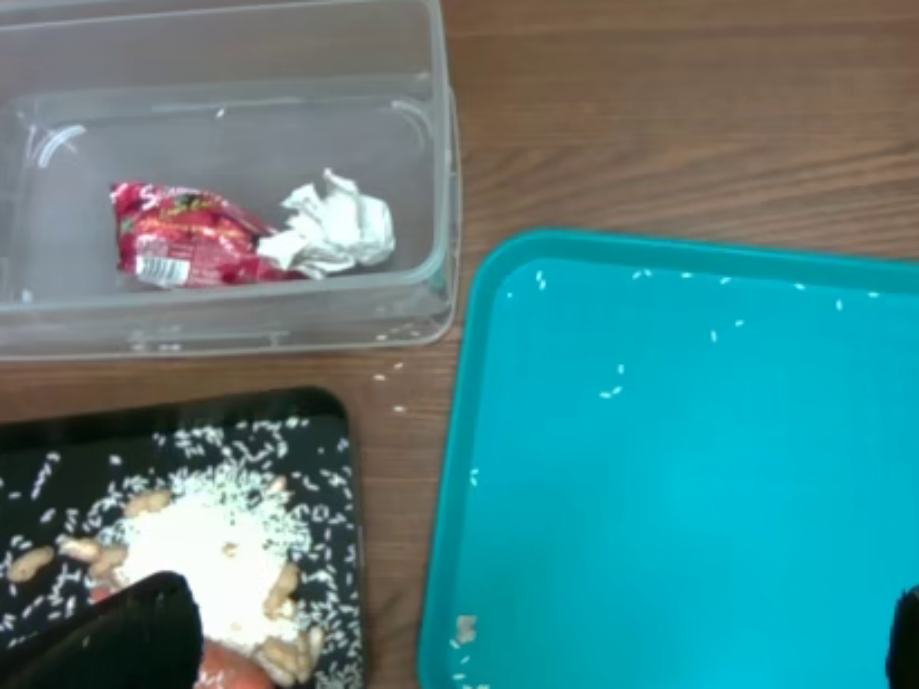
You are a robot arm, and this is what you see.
Gripper fingertips — closer to the teal tray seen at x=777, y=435 or the red wrapper?
the teal tray
